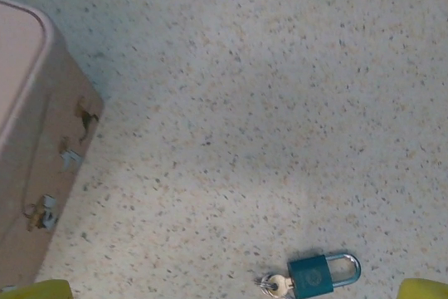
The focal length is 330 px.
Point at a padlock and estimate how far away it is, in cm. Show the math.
Pixel: (312, 279)
Endpoints: (321, 255), (329, 292)
Span in pixels = √((329 − 321)² + (292 − 255)²) = 38 px
True span ≈ 2.4 cm
Distance = focal length × true span / span in pixels = 330 × 2.4 / 38 = 20.8 cm
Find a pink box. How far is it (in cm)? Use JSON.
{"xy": [31, 105], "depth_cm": 14.4}
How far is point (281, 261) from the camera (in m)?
0.218
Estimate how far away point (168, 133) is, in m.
0.228
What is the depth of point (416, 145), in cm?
24.2
